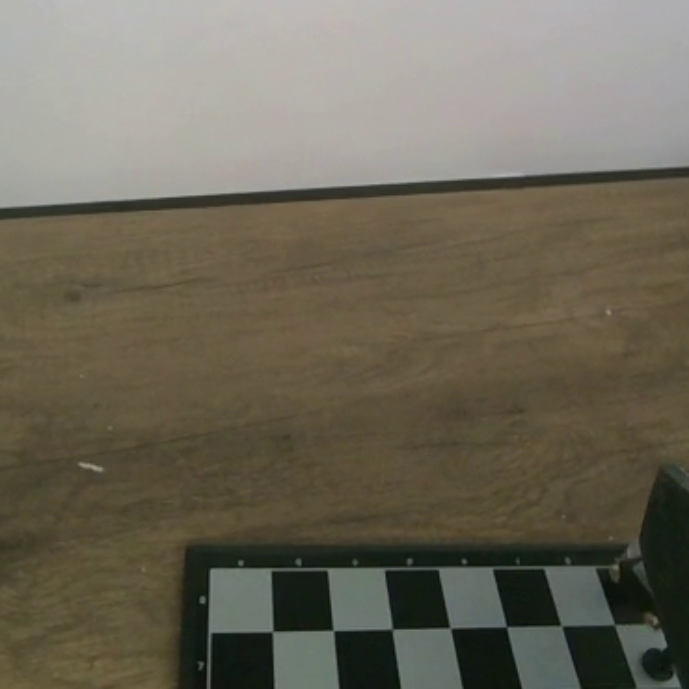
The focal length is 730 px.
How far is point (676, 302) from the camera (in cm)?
63.0
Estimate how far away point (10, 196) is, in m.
0.62
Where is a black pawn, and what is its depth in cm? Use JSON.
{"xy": [654, 663], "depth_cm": 38.3}
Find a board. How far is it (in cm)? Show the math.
Pixel: (282, 619)
Edges: (183, 619), (643, 619)
Apparent size = 643 - 183 = 460 px
Physical size ≈ 25.3 cm
Depth = focal length · physical size / apparent size = 730 · 25.3 / 460 = 40.1 cm
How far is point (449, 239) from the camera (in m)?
0.65
